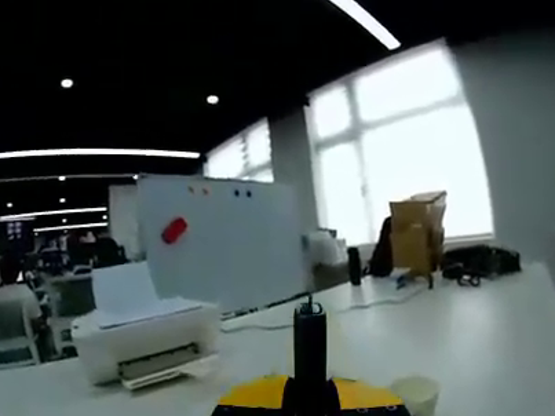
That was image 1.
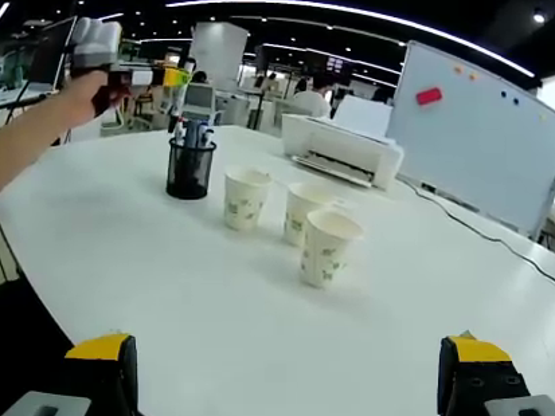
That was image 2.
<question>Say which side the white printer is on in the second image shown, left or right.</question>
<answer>Right</answer>
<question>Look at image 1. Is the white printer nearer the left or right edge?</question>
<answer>Left</answer>
